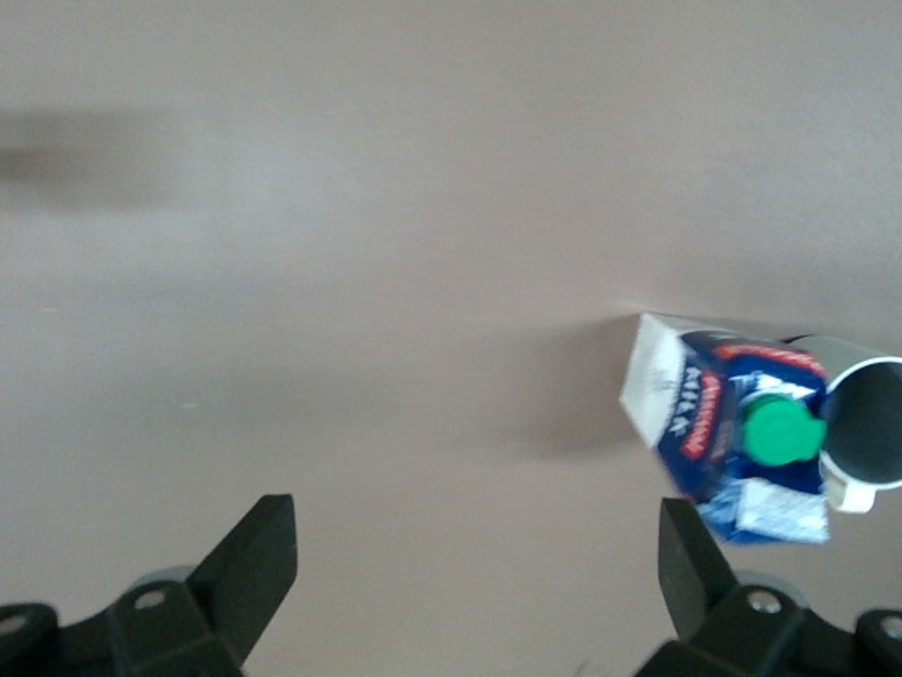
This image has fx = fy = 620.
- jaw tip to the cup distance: 14.7 in
